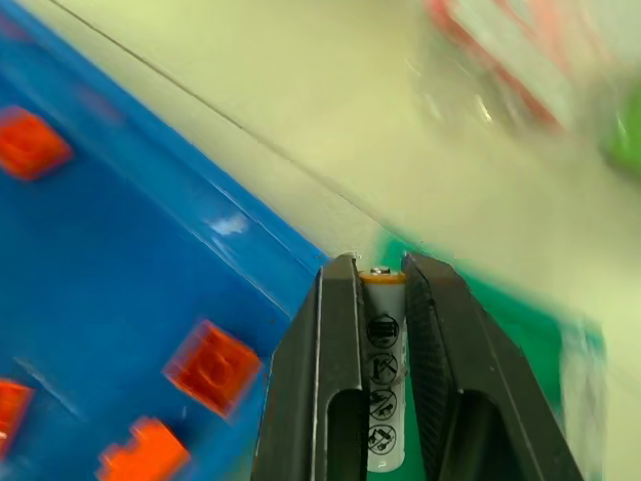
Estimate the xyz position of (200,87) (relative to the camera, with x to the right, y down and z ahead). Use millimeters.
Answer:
(-86, -110, 289)

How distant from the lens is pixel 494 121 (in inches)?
13.03

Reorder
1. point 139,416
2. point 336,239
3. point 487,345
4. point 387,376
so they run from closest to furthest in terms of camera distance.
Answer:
point 487,345 < point 387,376 < point 139,416 < point 336,239

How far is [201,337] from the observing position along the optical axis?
200mm

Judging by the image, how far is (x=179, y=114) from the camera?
0.883 feet

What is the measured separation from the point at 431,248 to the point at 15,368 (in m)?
0.241

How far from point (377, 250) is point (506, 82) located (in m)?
0.169

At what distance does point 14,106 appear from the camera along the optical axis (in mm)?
233

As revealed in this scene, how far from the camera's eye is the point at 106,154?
0.233 meters

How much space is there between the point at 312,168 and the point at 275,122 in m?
0.046

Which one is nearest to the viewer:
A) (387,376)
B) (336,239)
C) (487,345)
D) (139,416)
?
(487,345)

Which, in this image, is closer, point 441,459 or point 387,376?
point 441,459

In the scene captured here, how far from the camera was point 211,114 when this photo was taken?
27.9 cm

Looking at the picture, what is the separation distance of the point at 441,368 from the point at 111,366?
6.83 inches

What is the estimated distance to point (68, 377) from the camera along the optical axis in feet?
0.592

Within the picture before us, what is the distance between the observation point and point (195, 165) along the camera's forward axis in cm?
22.2

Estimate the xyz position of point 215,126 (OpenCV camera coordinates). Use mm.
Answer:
(-71, -78, 275)

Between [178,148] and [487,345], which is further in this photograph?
[178,148]

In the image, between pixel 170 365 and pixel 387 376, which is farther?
pixel 170 365

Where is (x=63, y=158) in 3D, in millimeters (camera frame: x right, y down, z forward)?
(-146, -46, 226)

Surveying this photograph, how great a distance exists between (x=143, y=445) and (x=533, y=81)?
34.1 centimetres

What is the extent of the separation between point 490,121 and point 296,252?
0.738ft

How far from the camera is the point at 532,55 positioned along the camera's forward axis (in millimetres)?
297
